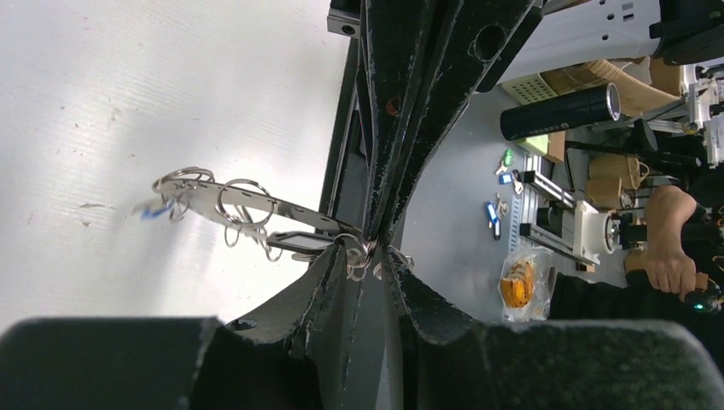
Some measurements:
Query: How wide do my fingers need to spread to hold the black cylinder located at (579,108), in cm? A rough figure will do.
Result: 7 cm
